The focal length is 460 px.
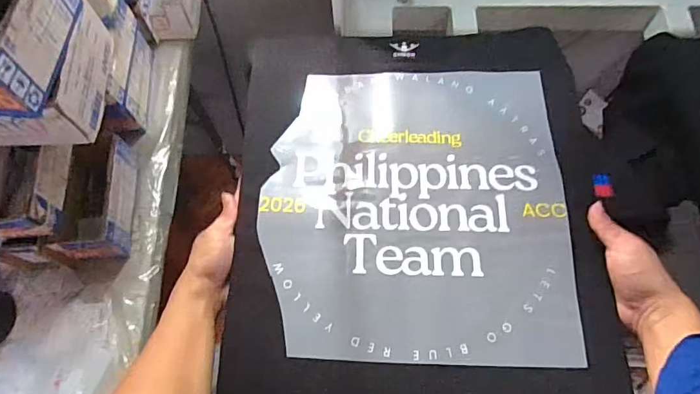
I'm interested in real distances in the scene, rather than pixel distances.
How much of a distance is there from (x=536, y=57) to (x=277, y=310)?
0.46 m

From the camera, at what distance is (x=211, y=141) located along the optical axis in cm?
121.6

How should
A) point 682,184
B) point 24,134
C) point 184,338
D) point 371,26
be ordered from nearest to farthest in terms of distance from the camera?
point 184,338
point 24,134
point 682,184
point 371,26

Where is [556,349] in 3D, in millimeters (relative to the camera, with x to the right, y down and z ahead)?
(210, 155, 471)

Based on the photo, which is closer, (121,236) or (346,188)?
(346,188)

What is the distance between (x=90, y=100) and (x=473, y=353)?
514 mm

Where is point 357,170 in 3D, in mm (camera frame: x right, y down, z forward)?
(8, -32, 553)

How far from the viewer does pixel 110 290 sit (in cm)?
64.7

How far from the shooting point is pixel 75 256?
25.38 inches

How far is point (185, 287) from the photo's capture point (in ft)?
1.60

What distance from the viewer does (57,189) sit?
0.58m

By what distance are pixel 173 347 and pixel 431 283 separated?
0.27m

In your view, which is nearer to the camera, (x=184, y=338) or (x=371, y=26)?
(x=184, y=338)

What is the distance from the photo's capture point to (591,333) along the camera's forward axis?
1.558 feet

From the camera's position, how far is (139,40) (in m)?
0.73

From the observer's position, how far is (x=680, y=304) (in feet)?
1.41

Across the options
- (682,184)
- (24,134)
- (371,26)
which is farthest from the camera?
(371,26)

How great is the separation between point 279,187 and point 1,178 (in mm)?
353

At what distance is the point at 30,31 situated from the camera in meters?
0.43

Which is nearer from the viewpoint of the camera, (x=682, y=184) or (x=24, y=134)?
(x=24, y=134)

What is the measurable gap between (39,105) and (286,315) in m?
0.33

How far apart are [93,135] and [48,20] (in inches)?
5.34

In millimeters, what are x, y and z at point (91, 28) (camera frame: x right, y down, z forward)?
(-306, -200, 546)
